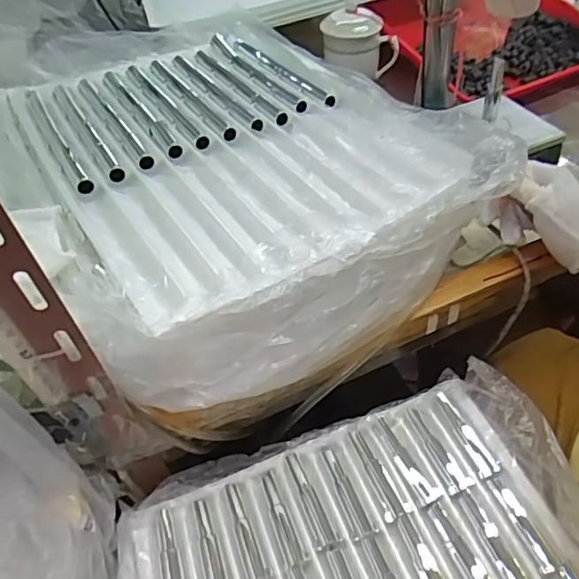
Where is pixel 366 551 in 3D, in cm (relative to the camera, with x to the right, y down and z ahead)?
(5.9, 20.1, 40.8)

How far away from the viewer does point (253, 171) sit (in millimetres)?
498

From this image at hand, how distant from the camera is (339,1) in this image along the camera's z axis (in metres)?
0.75

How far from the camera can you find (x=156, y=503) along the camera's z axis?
441 mm

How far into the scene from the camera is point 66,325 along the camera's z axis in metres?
0.32

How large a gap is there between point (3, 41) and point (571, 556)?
75.2 centimetres

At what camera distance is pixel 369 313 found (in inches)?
16.46

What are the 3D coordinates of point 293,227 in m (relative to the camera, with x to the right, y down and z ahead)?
(0.004, -0.048, 0.417)

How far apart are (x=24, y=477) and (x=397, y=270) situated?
0.972ft

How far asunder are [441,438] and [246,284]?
226 mm

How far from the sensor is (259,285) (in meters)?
0.39

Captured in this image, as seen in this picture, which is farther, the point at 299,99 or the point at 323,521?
the point at 299,99

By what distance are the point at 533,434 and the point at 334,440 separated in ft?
0.55

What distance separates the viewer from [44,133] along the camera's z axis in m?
0.57

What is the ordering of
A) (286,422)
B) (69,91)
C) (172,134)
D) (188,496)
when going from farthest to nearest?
1. (69,91)
2. (172,134)
3. (286,422)
4. (188,496)

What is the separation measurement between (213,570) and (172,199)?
30.6 centimetres

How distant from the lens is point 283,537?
0.42 metres

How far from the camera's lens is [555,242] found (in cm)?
46.1

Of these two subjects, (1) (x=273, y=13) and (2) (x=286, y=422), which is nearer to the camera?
(2) (x=286, y=422)

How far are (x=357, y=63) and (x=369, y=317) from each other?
1.582ft

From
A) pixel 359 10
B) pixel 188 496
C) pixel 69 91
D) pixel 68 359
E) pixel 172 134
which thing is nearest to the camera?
pixel 68 359

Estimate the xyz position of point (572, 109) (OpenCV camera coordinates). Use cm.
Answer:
(39.8, -25.4, 73.0)

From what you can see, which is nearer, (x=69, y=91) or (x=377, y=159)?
(x=377, y=159)
